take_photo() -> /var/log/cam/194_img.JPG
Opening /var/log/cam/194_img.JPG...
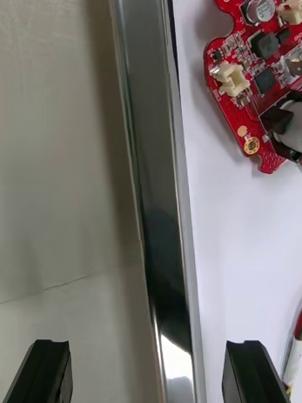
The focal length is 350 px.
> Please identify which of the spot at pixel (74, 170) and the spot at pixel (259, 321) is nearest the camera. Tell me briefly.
The closer one is the spot at pixel (74, 170).
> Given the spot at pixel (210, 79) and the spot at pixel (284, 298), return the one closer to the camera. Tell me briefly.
It looks like the spot at pixel (210, 79) is nearer.
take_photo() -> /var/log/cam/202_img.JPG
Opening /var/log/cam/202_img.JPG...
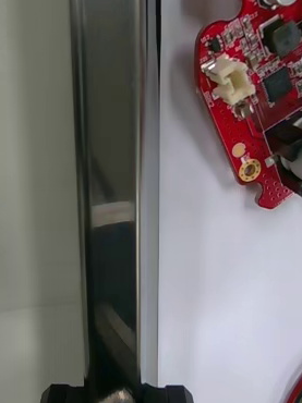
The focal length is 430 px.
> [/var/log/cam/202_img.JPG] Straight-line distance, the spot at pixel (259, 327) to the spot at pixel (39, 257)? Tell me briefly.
Close to 2.9 in.
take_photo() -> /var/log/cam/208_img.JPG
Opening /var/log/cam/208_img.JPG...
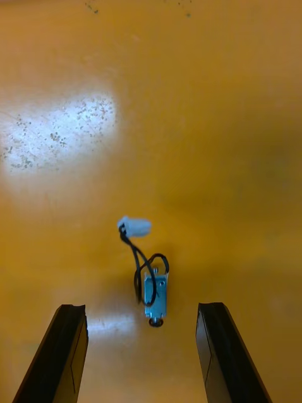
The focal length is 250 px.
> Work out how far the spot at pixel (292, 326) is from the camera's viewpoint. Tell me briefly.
Depth: 5.0 in.
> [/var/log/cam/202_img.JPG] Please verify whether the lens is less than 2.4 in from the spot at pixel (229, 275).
nope
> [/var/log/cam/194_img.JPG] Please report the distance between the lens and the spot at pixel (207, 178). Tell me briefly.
Maybe 4.9 in.
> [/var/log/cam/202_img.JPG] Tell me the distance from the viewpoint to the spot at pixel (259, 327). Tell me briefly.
That's 5.5 in.
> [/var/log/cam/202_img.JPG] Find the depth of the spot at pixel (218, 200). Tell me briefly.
Close to 4.9 in.
